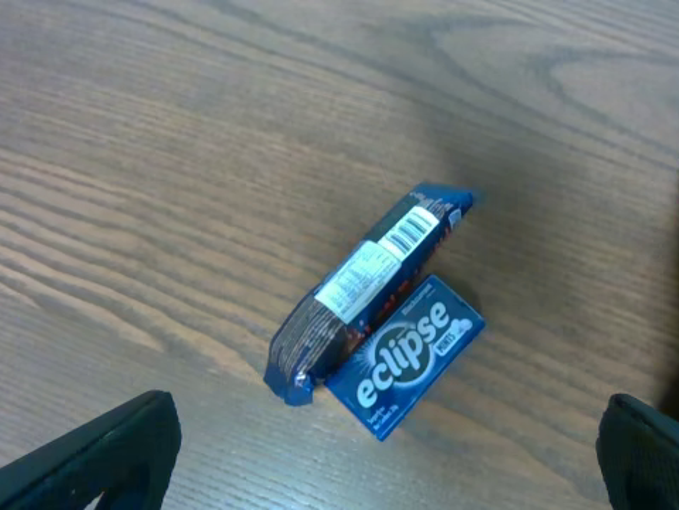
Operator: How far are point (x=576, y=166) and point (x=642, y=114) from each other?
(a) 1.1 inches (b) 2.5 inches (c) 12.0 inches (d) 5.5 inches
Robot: b
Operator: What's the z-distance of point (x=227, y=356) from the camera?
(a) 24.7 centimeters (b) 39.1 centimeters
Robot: a
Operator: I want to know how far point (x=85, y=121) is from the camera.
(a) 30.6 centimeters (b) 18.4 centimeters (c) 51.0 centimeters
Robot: a
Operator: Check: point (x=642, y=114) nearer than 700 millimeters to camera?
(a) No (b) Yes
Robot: b
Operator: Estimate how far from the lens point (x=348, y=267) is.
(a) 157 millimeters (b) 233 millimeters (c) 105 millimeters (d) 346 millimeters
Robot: b
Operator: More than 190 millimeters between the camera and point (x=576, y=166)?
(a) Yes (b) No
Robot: a
